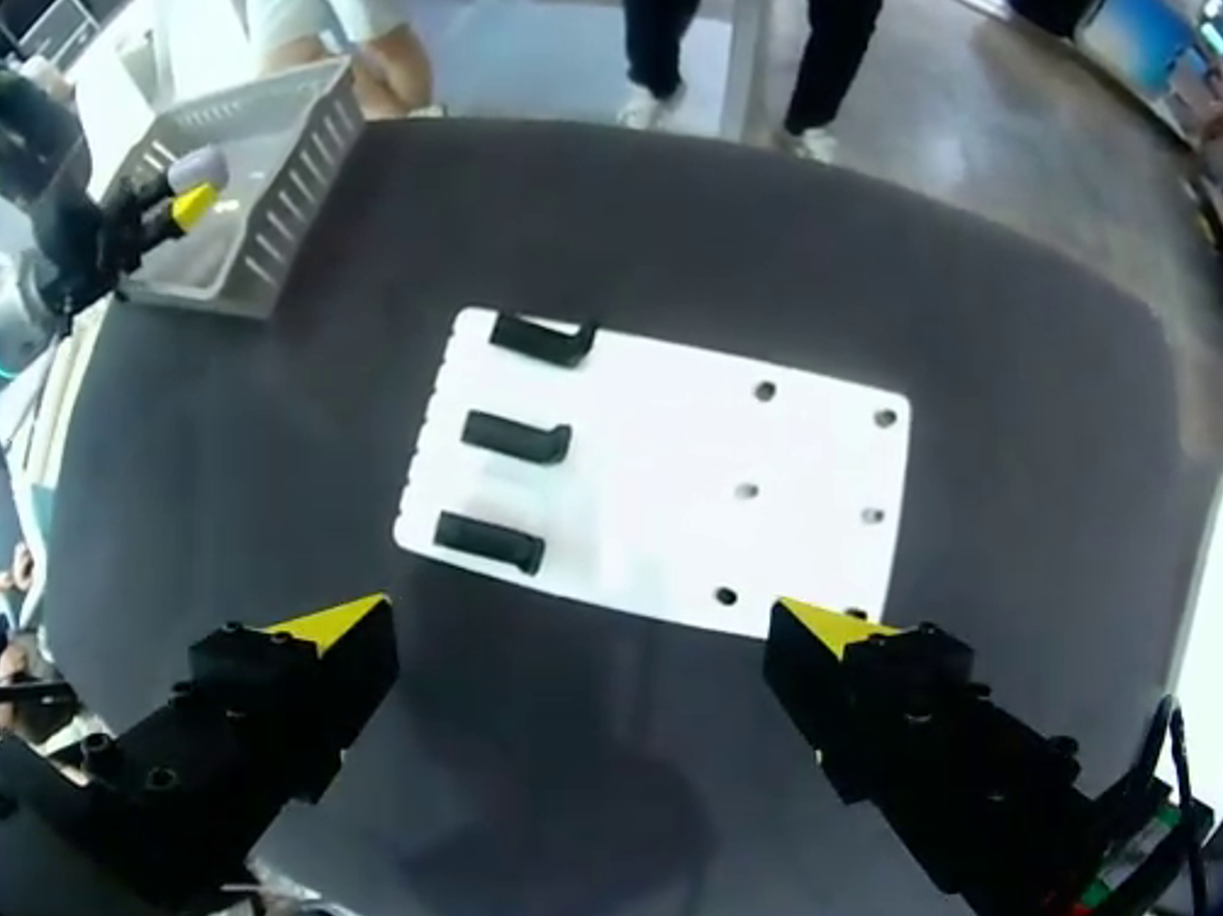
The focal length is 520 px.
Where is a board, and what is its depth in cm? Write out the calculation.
Position in the image: (685, 478)
Endpoints: (629, 611), (686, 347)
Size in pixels = √((686 - 629)² + (611 - 347)²) = 270 px
Actual size ≈ 15.8 cm
Depth = focal length · actual size / size in pixels = 520 · 15.8 / 270 = 30.4 cm
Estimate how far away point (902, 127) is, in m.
1.14
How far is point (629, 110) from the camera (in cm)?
113.3
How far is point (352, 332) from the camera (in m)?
0.33
